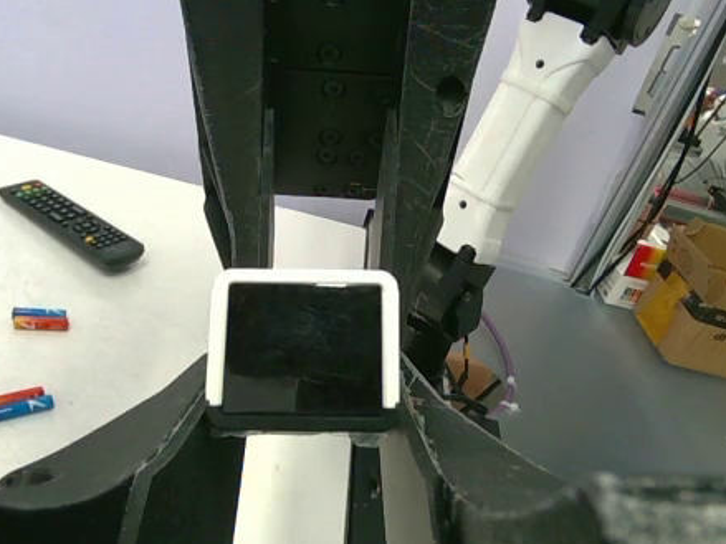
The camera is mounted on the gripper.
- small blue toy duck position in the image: small blue toy duck not visible
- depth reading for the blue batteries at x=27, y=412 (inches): 18
